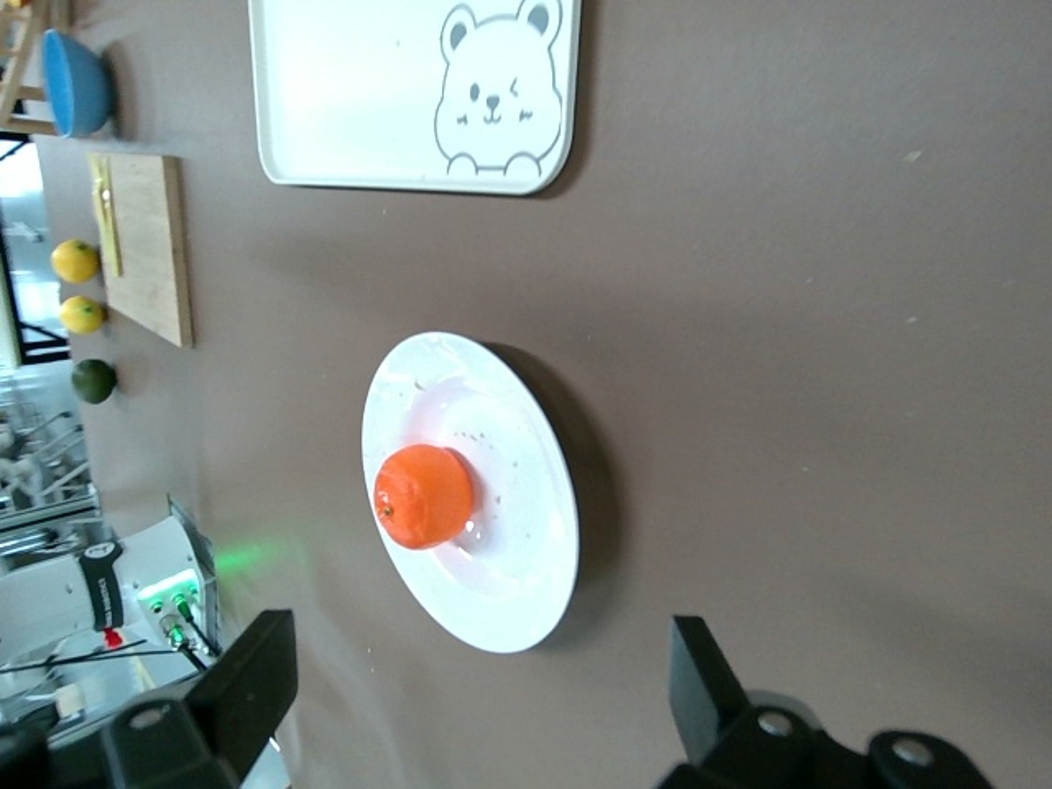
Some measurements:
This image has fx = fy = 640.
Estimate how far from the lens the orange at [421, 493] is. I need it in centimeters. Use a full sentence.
From where the picture was taken, the orange at [421, 493] is about 43.6 cm away.

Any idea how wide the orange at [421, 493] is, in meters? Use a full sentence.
The orange at [421, 493] is approximately 0.070 m in width.

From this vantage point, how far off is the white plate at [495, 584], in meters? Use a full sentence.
The white plate at [495, 584] lies at roughly 0.464 m from the camera.

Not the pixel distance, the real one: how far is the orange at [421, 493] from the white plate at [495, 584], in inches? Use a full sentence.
The segment joining the orange at [421, 493] and the white plate at [495, 584] has a length of 3.6 in.

